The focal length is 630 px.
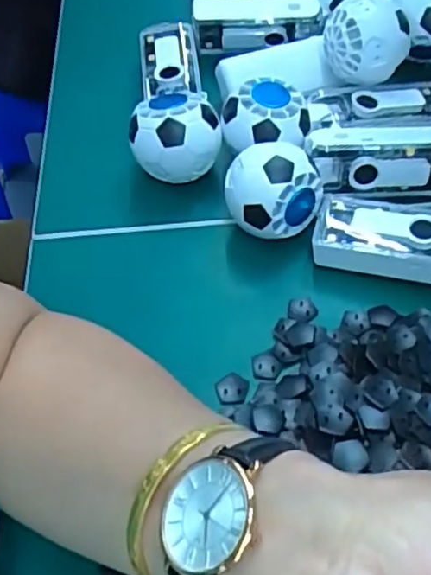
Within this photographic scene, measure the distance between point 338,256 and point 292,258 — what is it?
1.48 inches

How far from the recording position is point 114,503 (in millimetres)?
224

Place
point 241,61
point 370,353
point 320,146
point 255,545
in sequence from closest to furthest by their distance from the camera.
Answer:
1. point 255,545
2. point 370,353
3. point 320,146
4. point 241,61

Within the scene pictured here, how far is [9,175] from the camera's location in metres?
1.568

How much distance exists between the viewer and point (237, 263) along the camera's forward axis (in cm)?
43.9

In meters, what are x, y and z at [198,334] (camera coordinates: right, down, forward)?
(-0.011, 0.033, 0.448)

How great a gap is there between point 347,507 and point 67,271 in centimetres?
32.7

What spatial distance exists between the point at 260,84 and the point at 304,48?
88mm

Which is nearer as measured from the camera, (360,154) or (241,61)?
(360,154)

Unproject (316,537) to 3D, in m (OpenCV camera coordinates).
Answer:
(0.029, 0.070, 0.177)

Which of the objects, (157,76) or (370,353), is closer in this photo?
(370,353)

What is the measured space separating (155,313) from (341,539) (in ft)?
0.980

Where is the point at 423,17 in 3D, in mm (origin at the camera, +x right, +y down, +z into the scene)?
(153, -198, 450)

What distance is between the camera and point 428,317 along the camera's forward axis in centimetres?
38.3

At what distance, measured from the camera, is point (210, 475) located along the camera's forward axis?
200 millimetres

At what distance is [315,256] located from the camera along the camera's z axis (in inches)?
16.25

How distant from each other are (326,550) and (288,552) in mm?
11

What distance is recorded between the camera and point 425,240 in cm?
38.7

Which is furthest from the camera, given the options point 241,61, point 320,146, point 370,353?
point 241,61

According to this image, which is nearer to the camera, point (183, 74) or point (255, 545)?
point (255, 545)

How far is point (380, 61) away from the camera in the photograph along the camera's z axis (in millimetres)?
448

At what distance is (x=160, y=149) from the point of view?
0.430m

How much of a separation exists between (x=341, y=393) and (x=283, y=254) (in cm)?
12.4
